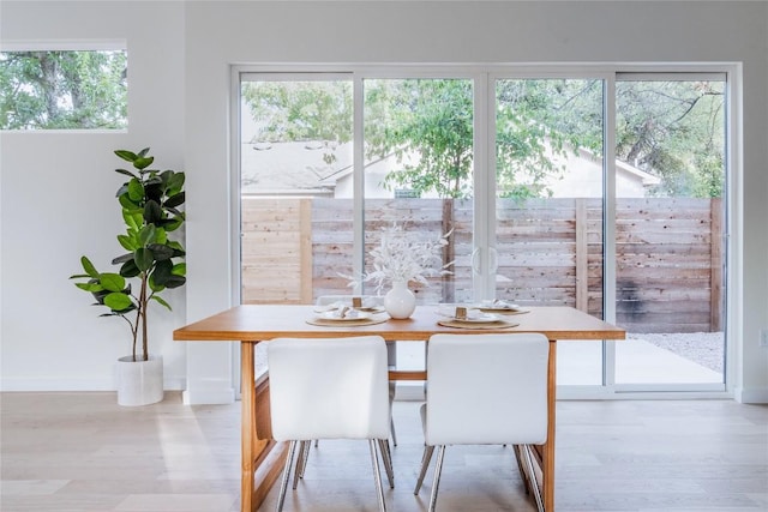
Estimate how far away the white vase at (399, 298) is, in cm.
248.6
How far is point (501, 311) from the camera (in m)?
2.693
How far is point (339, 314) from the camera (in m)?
2.420
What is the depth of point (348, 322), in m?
2.363
